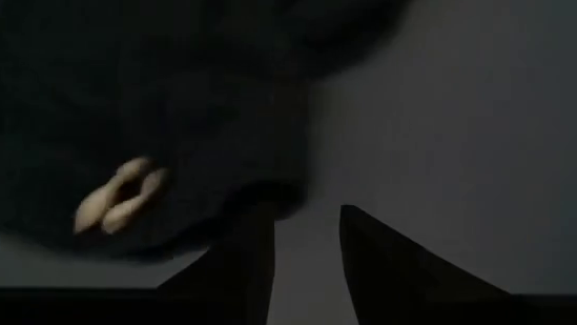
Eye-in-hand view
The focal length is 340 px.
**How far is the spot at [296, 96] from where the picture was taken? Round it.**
20 centimetres

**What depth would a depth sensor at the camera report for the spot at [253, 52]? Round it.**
19 centimetres

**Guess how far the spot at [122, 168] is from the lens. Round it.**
19 centimetres

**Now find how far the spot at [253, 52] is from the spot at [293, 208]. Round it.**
9 centimetres

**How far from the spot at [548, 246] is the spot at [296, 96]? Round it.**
17 centimetres

